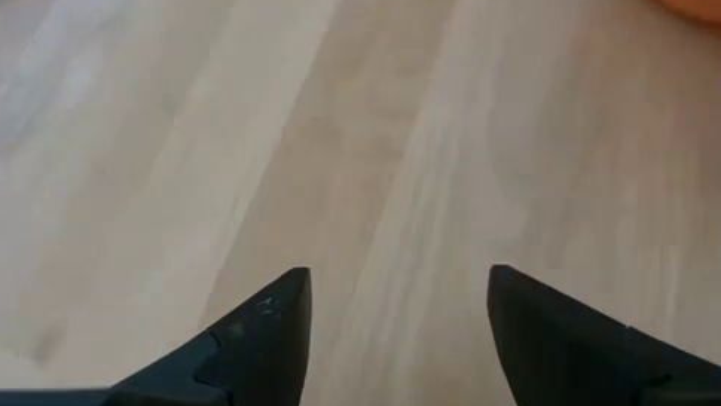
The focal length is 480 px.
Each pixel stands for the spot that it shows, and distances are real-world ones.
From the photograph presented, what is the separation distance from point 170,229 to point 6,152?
3.57 inches

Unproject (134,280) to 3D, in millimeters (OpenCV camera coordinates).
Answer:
(-81, 28, 172)

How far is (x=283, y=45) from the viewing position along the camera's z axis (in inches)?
7.90

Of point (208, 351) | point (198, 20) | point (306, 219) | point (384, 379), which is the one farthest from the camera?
point (198, 20)

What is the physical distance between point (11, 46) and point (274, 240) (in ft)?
0.562

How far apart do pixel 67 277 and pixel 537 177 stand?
17.3 cm

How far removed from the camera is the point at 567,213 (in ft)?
0.515

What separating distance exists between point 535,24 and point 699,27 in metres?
0.057

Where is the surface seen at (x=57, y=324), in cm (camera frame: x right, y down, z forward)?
(-10.9, 4.4, 17.0)

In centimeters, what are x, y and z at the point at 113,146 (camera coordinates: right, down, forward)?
(-10.1, -2.3, 19.5)

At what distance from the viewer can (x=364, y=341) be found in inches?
5.98

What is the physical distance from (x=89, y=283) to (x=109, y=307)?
1.3 centimetres

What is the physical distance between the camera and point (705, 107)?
16.3cm

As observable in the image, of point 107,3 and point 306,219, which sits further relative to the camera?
point 107,3

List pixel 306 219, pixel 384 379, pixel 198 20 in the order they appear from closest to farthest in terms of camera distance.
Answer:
1. pixel 384 379
2. pixel 306 219
3. pixel 198 20

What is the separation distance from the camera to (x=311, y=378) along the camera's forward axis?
0.493 ft

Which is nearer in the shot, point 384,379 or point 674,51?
point 384,379

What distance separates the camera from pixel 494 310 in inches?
4.02

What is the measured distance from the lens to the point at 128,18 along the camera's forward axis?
22.1 cm

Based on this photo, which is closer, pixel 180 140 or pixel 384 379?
pixel 384 379

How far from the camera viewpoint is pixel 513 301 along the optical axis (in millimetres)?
90

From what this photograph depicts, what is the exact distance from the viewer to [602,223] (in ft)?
0.506

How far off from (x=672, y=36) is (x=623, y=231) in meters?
0.079
